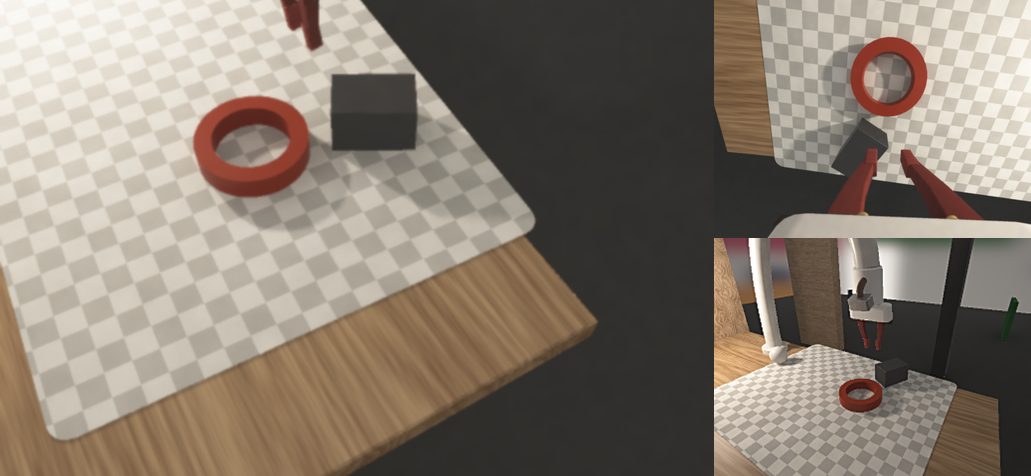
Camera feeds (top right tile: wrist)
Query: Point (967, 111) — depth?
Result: 231 millimetres
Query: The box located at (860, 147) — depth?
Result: 203 millimetres
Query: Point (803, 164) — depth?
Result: 281 millimetres
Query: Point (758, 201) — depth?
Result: 1164 millimetres
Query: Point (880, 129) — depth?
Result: 248 millimetres
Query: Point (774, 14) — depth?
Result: 201 millimetres
